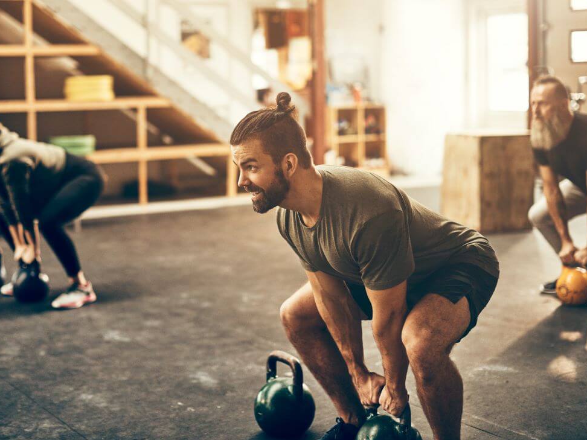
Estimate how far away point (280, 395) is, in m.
2.836
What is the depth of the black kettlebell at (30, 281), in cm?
485.5
